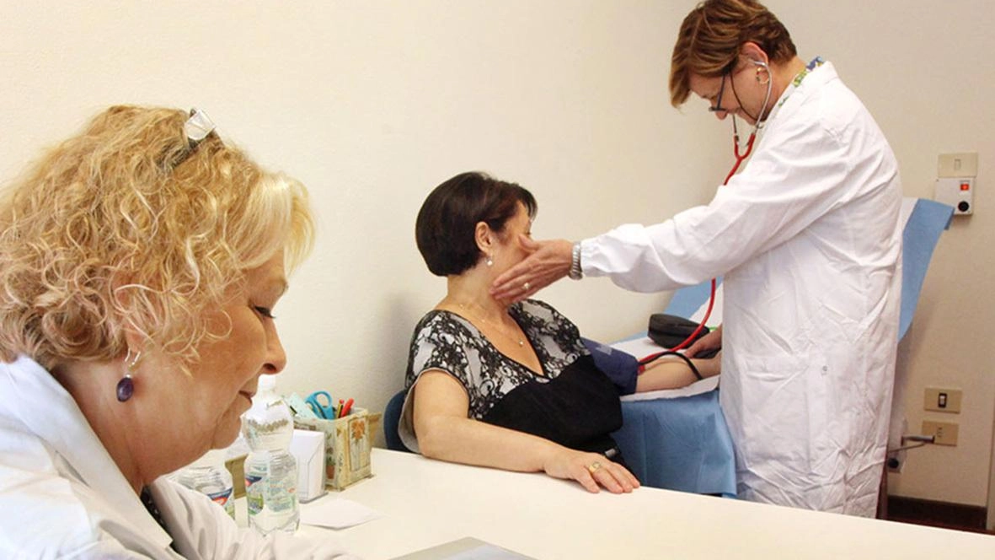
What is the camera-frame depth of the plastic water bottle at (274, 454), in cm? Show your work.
Edges: (266, 376), (273, 532)
Real size across the line of sight ≈ 24.8 cm
Size in pixels = √((273 - 266)² + (532 - 376)²) = 156 px
Focal length ≈ 760 px
Depth = focal length · real size / size in pixels = 760 · 24.8 / 156 = 120.8 cm
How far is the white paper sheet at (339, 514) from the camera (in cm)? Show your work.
Edges: (300, 506), (378, 517)
Real size across the line of sight ≈ 13.1 cm
Size in pixels = √((378 - 300)² + (517 - 506)²) = 79 px
Depth = focal length · real size / size in pixels = 760 · 13.1 / 79 = 126.0 cm
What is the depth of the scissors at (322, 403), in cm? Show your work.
Edges: (304, 401), (333, 401)
Real size across the line of sight ≈ 5.5 cm
Size in pixels = 333 - 304 = 29 px
Depth = focal length · real size / size in pixels = 760 · 5.5 / 29 = 144.1 cm
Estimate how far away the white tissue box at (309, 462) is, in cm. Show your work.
Edges: (307, 430), (308, 502)
Real size across the line of sight ≈ 12.6 cm
Size in pixels = √((308 - 307)² + (502 - 430)²) = 72 px
Depth = focal length · real size / size in pixels = 760 · 12.6 / 72 = 133.0 cm
